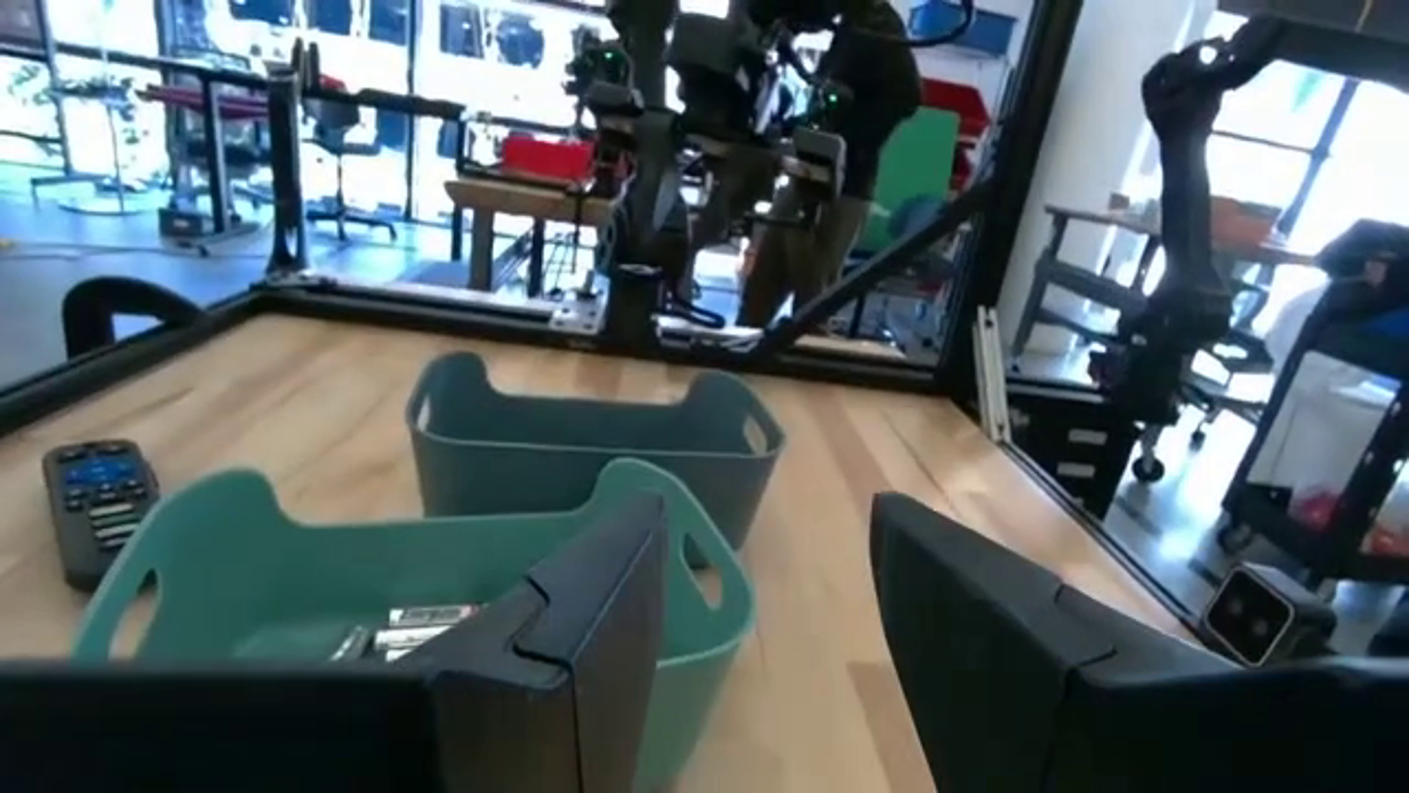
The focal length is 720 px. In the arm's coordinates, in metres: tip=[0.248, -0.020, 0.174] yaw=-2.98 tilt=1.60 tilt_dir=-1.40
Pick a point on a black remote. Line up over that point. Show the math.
Black remote: at (100, 481)
Where the gripper would land: below the picture
Error right in the picture ≈ -0.317 m
Error up in the picture ≈ 0.239 m
Picture right, in the arm's axes = (cos(yaw), sin(yaw)) = (cos(-2.98), sin(-2.98)) = (-0.987, -0.161)
Picture up, in the arm's axes = (-sin(yaw), cos(yaw)) = (0.161, -0.987)
Move = error right * picture right + error up * picture up = -0.317 * (-0.987, -0.161) + 0.239 * (0.161, -0.987) = (0.351, -0.185) m
Goal = tip + move = (0.248, -0.020) + (0.351, -0.185) = (0.599, -0.205) m
Length of the move = sqrt(0.351^2 + (-0.185)^2) = 0.397 m
Lined up to begin with (within 0.02 m)? 0.397 >= 0.02, so no
